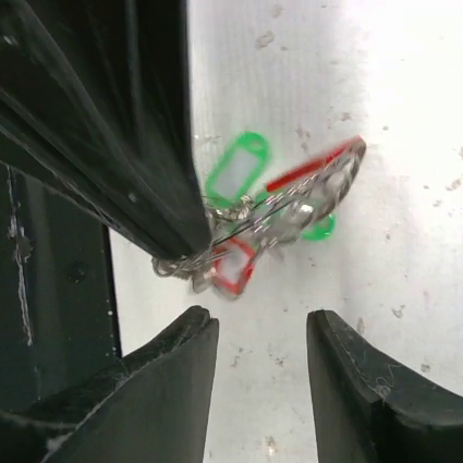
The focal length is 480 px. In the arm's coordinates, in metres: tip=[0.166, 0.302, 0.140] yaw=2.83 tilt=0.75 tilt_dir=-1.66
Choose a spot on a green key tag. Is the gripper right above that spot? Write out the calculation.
Green key tag: at (239, 169)
Where the gripper would land: (308, 259)
Offset right in the picture ≈ -0.042 m
Offset up in the picture ≈ 0.053 m
Picture right, in the arm's axes = (cos(yaw), sin(yaw)) = (cos(2.83), sin(2.83)) = (-0.952, 0.307)
Picture up, in the arm's axes = (-sin(yaw), cos(yaw)) = (-0.307, -0.952)
Move = offset right × picture right + offset up × picture up = -0.042 × (-0.952, 0.307) + 0.053 × (-0.307, -0.952) = (0.024, -0.063) m
New position = tip + move = (0.166, 0.302) + (0.024, -0.063) = (0.190, 0.239) m
Distance to move = √(0.024² + (-0.063)²) = 0.067 m
Lined up (within 0.02 m)? 0.067 ≥ 0.02, so no
